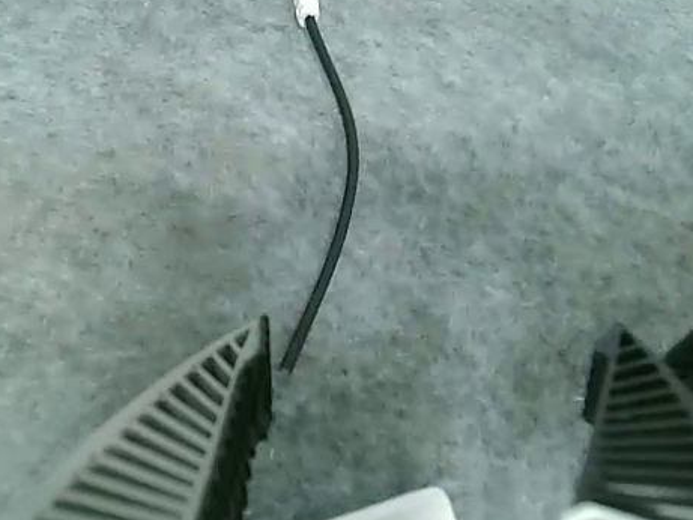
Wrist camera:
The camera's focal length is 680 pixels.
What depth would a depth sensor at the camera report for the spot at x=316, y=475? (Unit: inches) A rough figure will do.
7
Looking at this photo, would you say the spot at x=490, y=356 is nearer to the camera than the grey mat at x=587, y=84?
Yes
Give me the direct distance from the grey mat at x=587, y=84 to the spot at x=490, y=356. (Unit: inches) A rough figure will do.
6
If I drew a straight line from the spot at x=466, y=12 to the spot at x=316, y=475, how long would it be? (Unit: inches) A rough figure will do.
8
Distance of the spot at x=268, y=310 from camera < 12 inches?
Yes
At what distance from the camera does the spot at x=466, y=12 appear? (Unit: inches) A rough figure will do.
11
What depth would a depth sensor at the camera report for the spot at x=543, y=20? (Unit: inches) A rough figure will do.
12
